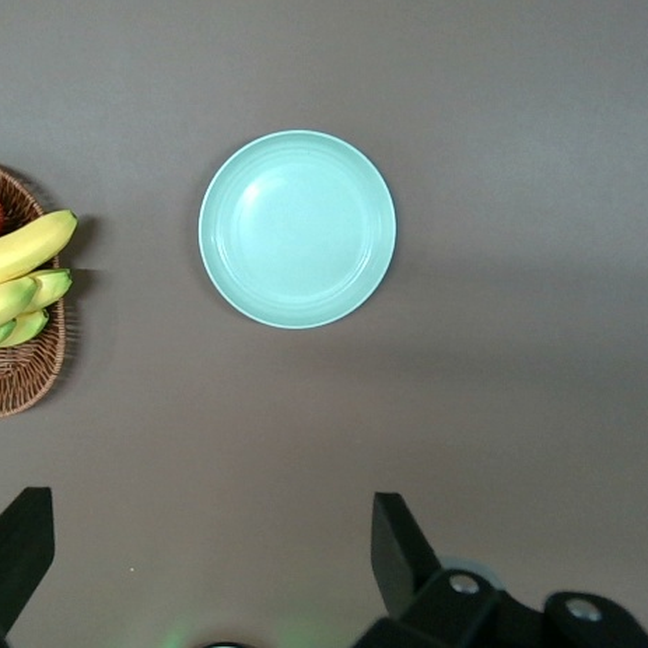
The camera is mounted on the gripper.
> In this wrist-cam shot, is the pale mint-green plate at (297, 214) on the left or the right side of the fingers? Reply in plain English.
To bring the tool in line with the pale mint-green plate, nudge it right.
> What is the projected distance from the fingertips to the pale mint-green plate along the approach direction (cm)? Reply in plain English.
To be level with the pale mint-green plate, the gripper must still advance 41.4 centimeters.
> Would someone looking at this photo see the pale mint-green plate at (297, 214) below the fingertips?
No.
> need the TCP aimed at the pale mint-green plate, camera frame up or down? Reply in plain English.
For pointing at the pale mint-green plate, the required shift in the wrist image is up.
